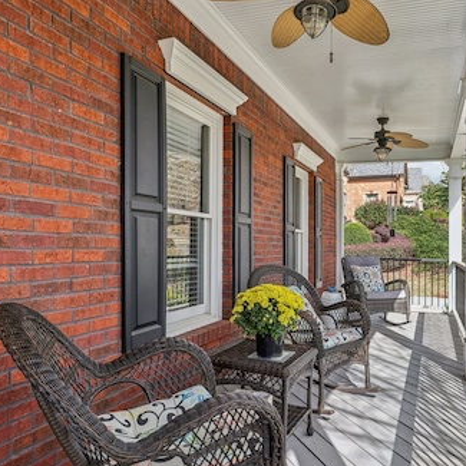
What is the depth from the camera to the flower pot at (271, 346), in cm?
243.9
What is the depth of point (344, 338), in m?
3.098
